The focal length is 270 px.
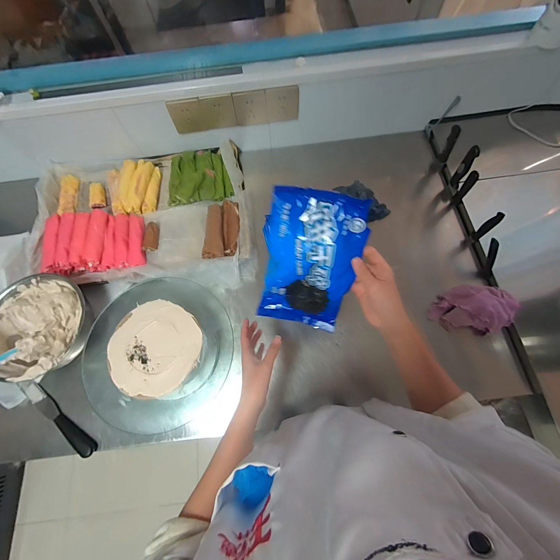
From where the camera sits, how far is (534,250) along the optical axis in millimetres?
1000

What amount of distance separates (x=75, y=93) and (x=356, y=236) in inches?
31.68

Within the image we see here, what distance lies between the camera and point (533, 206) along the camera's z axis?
92.2cm

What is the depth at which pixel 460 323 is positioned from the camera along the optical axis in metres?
0.65

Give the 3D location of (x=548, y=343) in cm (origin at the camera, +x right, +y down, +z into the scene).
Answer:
(65.4, 15.5, 64.6)

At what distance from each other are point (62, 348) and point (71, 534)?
121.8 centimetres

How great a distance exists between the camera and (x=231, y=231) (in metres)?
0.72

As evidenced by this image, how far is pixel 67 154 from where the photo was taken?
0.77m

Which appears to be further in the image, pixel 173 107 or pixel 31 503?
pixel 31 503

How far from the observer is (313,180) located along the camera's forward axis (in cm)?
109.9

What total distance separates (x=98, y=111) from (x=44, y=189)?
0.28m

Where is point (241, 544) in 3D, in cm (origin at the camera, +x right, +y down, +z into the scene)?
(-3.4, 23.2, 23.3)

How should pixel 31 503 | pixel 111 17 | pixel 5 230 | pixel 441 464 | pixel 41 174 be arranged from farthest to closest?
pixel 111 17 → pixel 31 503 → pixel 5 230 → pixel 41 174 → pixel 441 464

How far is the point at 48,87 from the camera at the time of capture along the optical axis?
0.65 m

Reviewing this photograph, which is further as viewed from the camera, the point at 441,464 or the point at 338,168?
the point at 338,168

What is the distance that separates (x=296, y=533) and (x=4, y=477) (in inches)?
63.72

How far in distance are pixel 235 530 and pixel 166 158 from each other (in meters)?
0.90

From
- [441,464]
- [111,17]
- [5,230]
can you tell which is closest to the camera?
[441,464]

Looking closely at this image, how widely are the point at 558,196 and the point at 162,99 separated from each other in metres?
1.21

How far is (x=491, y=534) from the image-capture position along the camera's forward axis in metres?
0.18

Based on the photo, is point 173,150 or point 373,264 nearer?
point 373,264

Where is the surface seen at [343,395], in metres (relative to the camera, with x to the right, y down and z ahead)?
(0.158, 0.285, 0.655)

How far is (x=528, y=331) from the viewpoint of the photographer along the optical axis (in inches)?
26.61
